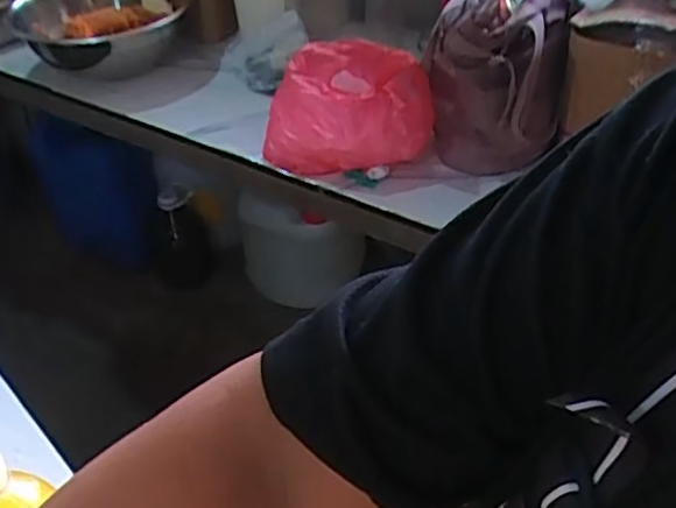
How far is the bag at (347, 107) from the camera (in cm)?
107.4
